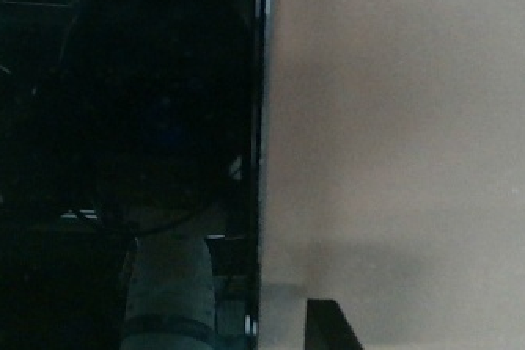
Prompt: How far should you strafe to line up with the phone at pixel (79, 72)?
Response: Left by 0.6 cm.

